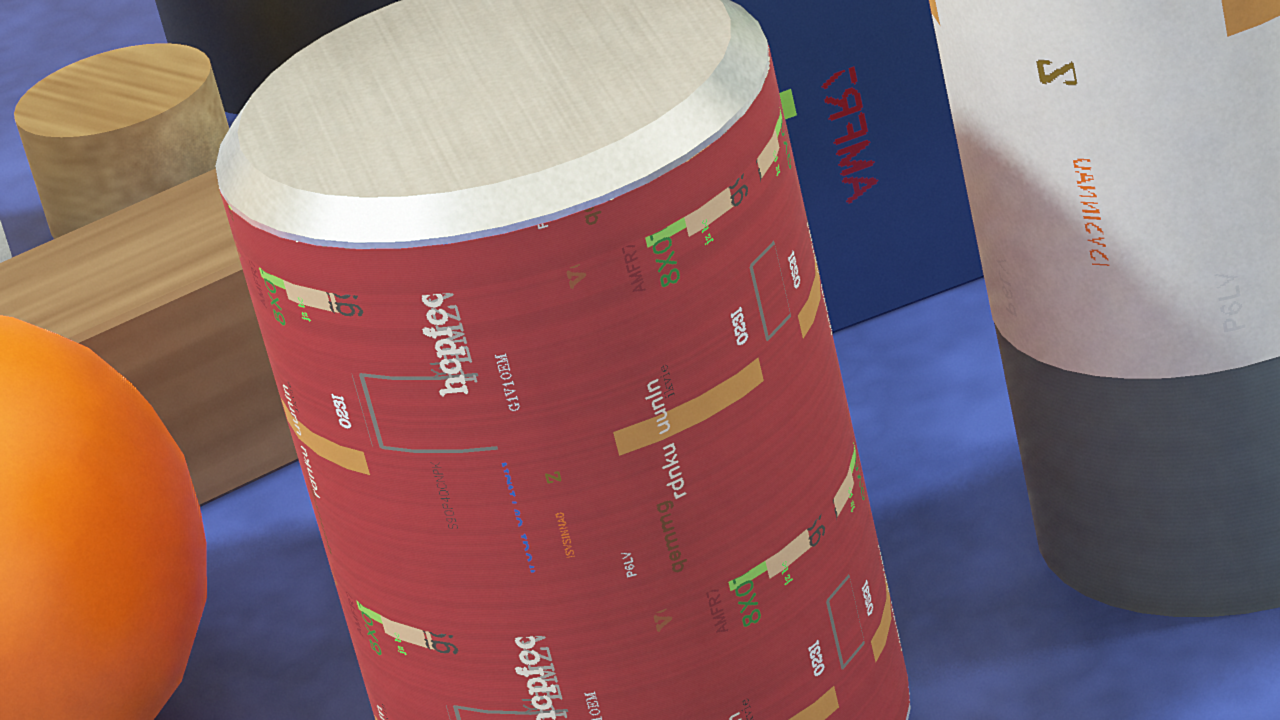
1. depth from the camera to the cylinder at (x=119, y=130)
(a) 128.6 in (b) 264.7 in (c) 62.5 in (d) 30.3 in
d
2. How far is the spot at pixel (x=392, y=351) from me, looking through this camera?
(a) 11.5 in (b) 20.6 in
b
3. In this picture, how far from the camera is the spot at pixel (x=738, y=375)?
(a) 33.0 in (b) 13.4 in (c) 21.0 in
c
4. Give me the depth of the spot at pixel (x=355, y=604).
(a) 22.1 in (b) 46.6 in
a
